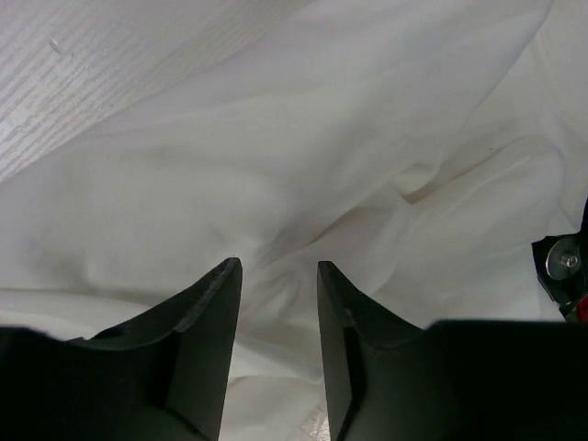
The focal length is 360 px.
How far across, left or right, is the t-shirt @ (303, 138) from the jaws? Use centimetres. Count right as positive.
1.1
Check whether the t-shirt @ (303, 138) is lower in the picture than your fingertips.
no
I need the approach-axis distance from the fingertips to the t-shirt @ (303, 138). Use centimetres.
5.4
